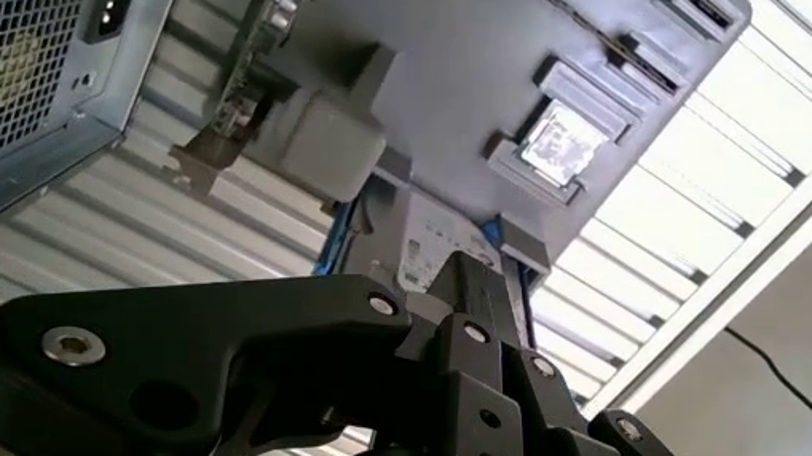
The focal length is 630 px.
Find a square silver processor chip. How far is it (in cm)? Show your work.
Location: (563, 141)
Opposite edges: (541, 173), (581, 117)
Span in the image = √((581 − 541)² + (173 − 117)²) = 69 px
Actual span ≈ 3.5 cm
Distance = focal length × actual span ÷ span in the image = 630 × 3.5 ÷ 69 = 32.0 cm
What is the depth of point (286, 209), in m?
0.38
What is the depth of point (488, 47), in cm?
32.2
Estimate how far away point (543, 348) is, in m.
0.43
